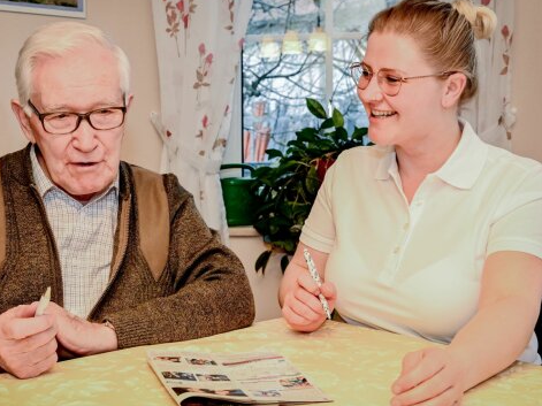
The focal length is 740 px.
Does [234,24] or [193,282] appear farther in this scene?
[234,24]

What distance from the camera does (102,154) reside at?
1.59 meters

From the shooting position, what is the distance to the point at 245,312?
1.59m

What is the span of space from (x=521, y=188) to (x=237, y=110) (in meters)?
2.01

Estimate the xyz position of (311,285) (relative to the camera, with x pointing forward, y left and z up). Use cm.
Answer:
(152, -8, -17)

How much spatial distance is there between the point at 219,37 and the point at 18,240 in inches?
69.3

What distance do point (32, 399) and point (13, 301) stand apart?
0.48 meters

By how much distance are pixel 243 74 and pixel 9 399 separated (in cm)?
247

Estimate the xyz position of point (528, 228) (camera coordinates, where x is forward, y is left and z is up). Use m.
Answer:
(1.43, -0.49, -0.05)

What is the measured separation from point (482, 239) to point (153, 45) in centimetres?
197

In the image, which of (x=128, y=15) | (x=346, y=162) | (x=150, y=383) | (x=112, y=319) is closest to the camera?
(x=150, y=383)

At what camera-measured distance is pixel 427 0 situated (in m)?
1.69

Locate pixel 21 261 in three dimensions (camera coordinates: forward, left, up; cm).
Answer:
(154, 53, -12)

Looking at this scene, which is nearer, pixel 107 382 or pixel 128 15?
pixel 107 382

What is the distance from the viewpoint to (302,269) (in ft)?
5.72

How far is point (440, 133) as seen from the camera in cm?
165

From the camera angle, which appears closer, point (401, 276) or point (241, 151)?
point (401, 276)

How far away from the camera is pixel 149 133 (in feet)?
10.1

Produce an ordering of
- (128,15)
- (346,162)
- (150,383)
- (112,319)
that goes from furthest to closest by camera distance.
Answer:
(128,15)
(346,162)
(112,319)
(150,383)

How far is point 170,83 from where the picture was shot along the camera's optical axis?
3.05 metres

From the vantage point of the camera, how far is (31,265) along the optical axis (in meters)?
1.54

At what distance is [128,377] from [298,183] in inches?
75.4

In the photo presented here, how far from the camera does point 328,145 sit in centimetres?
307
